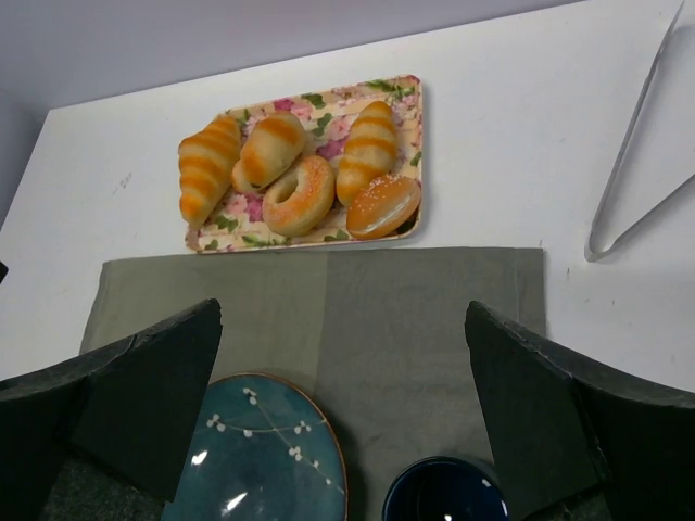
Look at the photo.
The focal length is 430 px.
> What lateral direction should the gripper take to retreat from the blue plate at pixel (x=264, y=453)?
right
> Is the bread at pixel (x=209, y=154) down or up from the blue plate at pixel (x=264, y=453) as it appears in the image?
up
> is the bread to the right of the robot's gripper?
no
